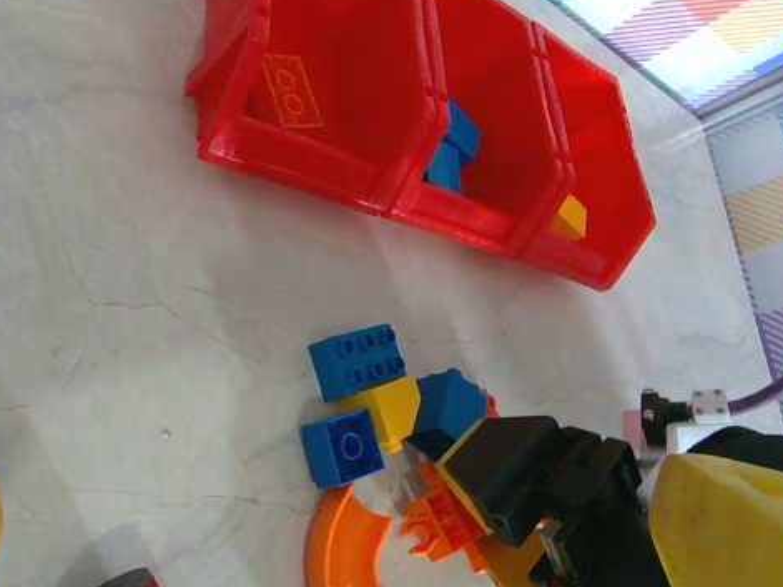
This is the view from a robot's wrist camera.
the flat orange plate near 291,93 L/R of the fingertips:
left
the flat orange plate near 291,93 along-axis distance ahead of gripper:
12.5 inches
